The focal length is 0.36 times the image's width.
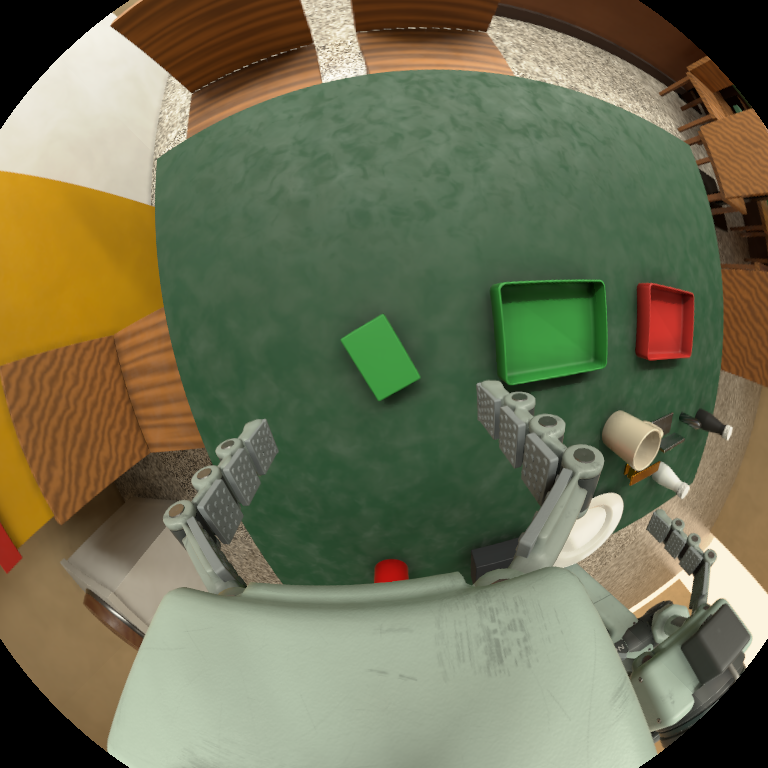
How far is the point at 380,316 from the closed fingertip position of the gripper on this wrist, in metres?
0.194

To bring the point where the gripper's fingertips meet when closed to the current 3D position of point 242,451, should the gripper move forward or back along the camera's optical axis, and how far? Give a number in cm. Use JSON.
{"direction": "back", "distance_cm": 3.3}

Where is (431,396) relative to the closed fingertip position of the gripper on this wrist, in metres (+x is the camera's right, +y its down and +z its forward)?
(0.071, -0.003, 0.224)

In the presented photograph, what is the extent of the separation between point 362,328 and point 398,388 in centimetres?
8.4

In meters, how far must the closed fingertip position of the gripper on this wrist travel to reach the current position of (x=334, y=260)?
0.256

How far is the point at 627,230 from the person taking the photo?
0.289 m

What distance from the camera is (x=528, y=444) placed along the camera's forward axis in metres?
0.090

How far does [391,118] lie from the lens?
0.263m

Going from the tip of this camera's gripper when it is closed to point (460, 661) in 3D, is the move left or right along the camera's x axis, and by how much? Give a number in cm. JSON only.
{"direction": "right", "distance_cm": 1.7}

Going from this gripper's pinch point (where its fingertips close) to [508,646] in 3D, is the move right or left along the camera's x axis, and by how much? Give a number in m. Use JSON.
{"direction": "right", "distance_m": 0.023}

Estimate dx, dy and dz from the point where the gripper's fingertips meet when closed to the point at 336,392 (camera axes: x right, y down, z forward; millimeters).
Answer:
(-58, -8, 224)

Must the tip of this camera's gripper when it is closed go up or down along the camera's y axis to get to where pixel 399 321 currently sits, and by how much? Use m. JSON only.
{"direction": "up", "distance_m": 0.099}

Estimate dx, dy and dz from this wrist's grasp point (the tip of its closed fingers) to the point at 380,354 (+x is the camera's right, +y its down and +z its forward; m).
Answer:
(0.003, -0.054, 0.179)

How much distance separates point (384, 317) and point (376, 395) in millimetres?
95

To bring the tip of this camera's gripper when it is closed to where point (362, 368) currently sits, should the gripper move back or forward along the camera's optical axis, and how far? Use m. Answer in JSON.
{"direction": "forward", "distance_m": 0.184}

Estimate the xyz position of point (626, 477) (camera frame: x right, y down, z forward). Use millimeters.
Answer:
(530, 204, 418)

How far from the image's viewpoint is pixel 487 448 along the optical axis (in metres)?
0.394

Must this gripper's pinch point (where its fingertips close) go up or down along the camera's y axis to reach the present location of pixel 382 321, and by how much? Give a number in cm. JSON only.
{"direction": "up", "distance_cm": 9.2}

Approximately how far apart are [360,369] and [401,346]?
0.056m

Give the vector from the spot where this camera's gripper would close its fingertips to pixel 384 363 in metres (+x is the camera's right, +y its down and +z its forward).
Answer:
(0.007, -0.044, 0.182)
